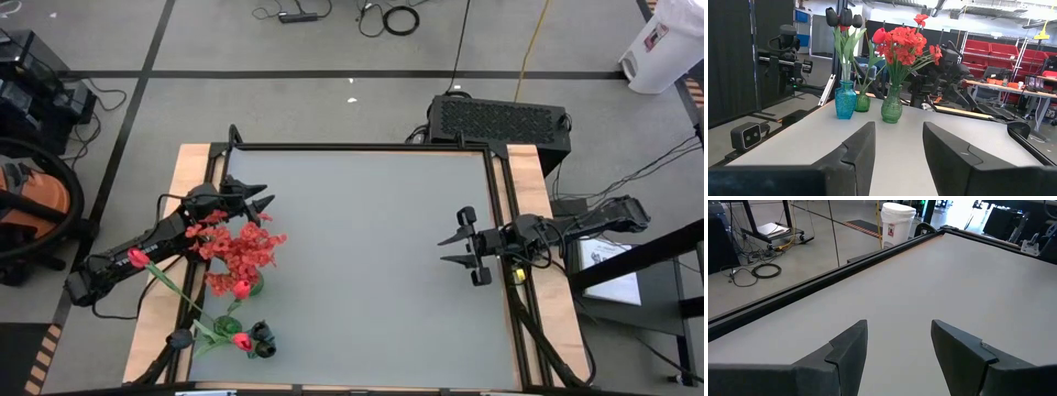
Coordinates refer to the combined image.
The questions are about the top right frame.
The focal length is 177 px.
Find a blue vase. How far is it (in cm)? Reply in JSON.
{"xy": [846, 100], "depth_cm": 56.1}
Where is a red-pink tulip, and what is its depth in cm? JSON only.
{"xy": [878, 35], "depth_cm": 50.4}
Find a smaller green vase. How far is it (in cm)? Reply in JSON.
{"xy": [862, 101], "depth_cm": 66.8}
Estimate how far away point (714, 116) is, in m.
1.872
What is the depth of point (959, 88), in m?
0.623
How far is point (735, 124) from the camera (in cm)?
197.3
